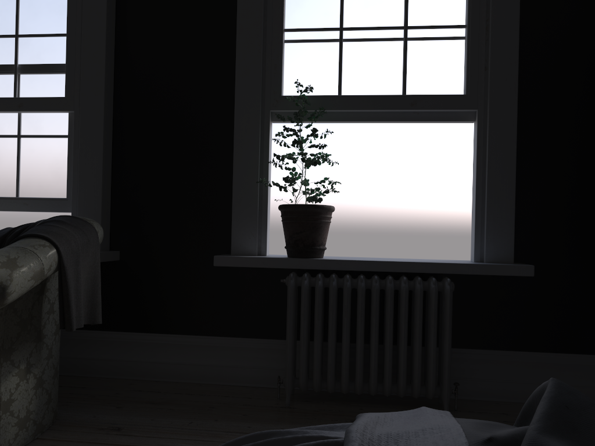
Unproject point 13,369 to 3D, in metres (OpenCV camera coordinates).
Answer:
(-1.31, 0.63, 2.38)

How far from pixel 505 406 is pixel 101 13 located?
12.4ft

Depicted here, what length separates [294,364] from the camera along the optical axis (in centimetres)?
330

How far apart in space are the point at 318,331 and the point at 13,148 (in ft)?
8.57

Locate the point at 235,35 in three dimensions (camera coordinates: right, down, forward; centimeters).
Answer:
(-44, -140, 364)

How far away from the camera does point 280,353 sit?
3.57 m

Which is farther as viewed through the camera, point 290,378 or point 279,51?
point 279,51

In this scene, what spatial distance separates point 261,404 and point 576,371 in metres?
2.04

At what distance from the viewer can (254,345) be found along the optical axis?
141 inches

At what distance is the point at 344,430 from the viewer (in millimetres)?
1149

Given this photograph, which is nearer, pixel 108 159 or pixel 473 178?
pixel 473 178

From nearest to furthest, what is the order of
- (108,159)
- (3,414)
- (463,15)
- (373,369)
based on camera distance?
(3,414)
(373,369)
(463,15)
(108,159)

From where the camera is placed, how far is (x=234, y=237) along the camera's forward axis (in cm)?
349

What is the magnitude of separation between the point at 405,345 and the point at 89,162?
96.9 inches

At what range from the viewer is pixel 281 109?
11.4 ft

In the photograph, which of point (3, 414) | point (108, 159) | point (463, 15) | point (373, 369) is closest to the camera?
point (3, 414)

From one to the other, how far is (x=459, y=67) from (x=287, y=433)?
116 inches

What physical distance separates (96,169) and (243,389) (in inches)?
72.1

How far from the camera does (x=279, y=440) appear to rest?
982mm

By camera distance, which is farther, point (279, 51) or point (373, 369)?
point (279, 51)

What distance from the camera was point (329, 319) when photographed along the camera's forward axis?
125 inches

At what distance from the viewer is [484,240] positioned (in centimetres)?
333

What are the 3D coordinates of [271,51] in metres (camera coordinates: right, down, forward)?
(-0.18, -1.23, 3.50)
